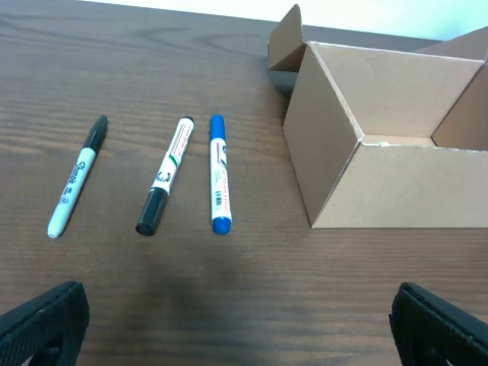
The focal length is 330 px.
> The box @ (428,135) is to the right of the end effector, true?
Yes.
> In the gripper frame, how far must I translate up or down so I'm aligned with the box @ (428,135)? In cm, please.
5.2 down
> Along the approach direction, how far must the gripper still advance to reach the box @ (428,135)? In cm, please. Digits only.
31.6
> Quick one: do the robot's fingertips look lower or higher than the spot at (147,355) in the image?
Higher.
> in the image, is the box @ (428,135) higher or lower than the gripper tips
Higher.
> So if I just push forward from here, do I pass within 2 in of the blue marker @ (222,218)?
No.
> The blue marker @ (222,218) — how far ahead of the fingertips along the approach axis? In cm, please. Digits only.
14.8
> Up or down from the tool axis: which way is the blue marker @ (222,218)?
down
